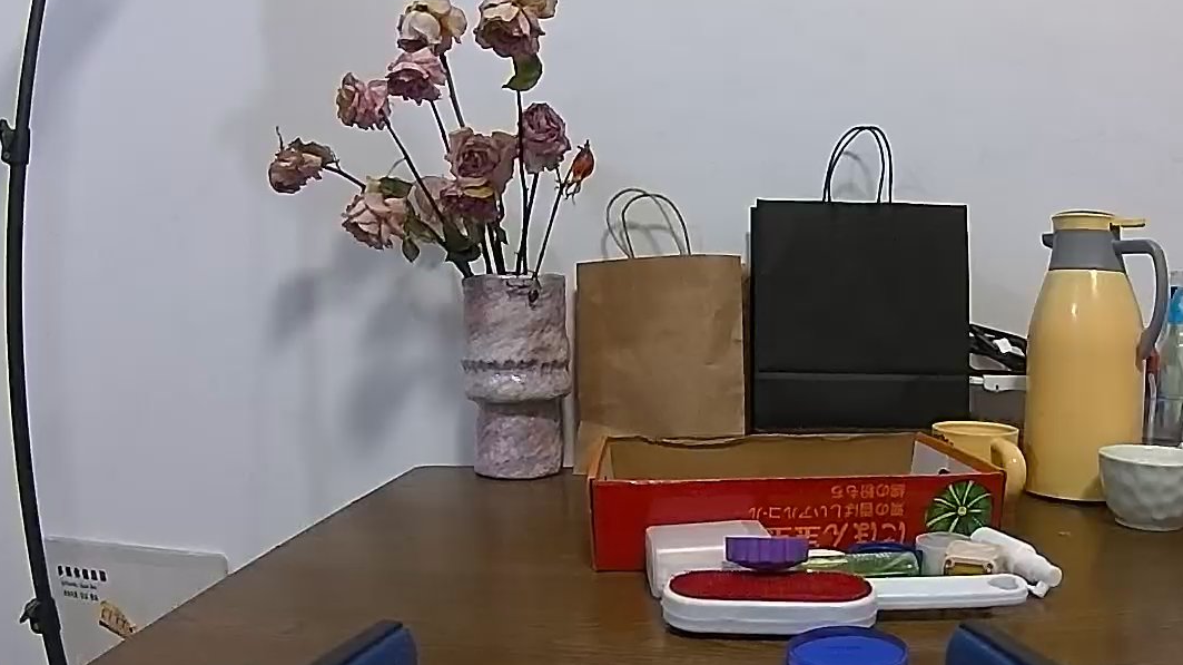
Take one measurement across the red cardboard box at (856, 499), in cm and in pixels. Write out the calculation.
Physical size ≈ 32.4 cm
Endpoints: (590, 504), (1003, 497)
Size in pixels = √((1003 - 590)² + (504 - 497)²) = 413 px
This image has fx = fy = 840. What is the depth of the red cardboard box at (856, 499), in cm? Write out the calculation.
Depth = focal length · physical size / size in pixels = 840 · 32.4 / 413 = 65.9 cm
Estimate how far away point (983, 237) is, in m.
1.02
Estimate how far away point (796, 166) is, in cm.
101.5
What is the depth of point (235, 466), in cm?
109.4
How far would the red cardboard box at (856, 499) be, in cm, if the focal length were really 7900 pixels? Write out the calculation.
Depth = focal length · physical size / size in pixels = 7900 · 32.4 / 413 = 619.8 cm
